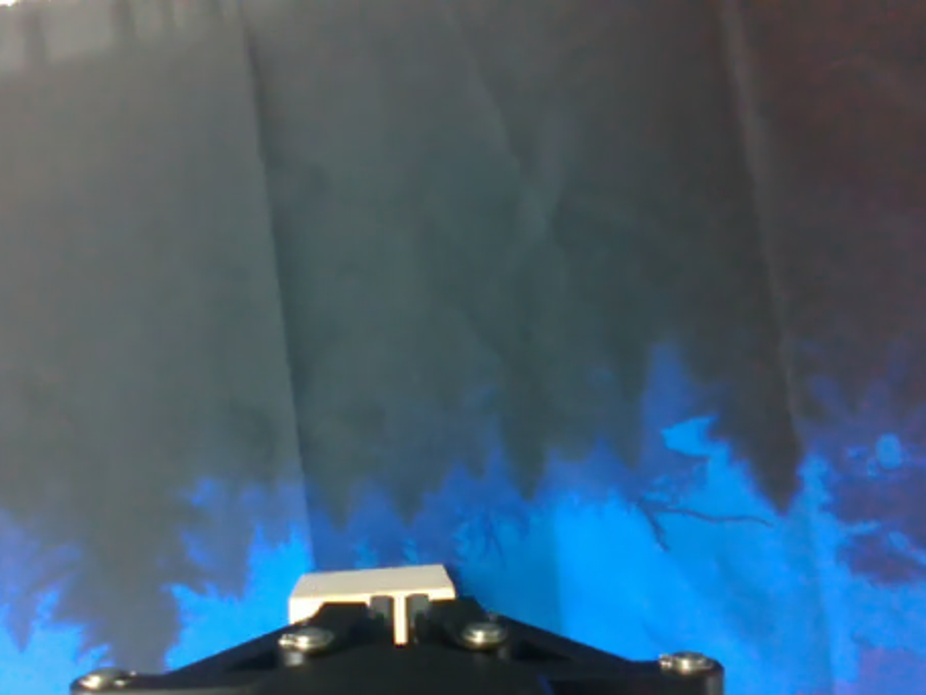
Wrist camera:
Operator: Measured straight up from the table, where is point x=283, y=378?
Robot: 0.000 m
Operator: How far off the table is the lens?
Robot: 0.380 m
